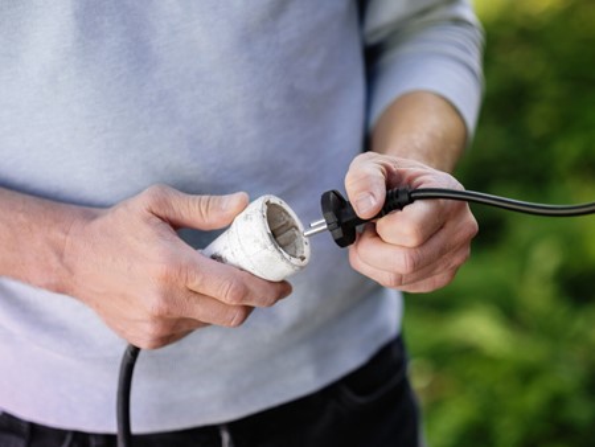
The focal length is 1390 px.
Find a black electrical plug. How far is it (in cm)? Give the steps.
Pixel: (348, 216)
Endpoints: (304, 232), (410, 196)
Span in pixels = √((410 - 304)² + (232 - 196)²) = 112 px
Real span ≈ 6.7 cm
Distance from the camera = focal length × real span / span in pixels = 1390 × 6.7 / 112 = 83.2 cm
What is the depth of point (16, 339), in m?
0.93
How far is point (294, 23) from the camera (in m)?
0.95
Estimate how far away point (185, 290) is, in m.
0.84
